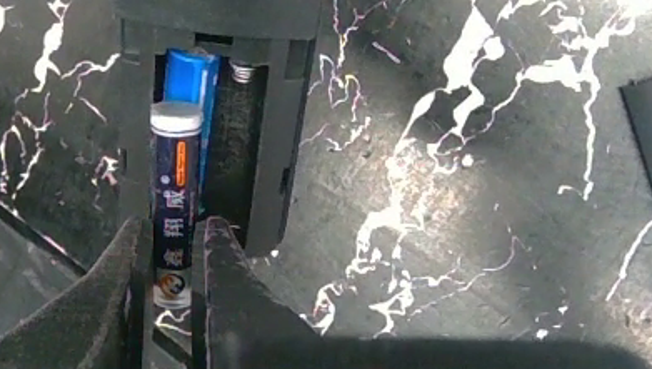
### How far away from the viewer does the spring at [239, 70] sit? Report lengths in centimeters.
Its depth is about 13.5 centimeters.

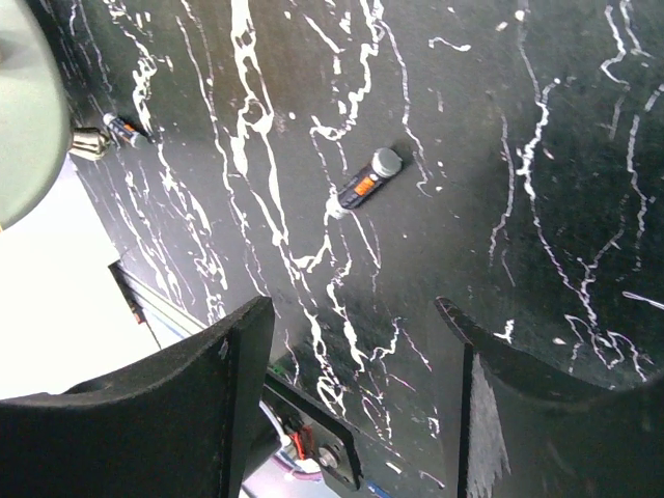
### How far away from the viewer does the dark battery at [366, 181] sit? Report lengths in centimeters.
Its depth is about 16.4 centimeters.

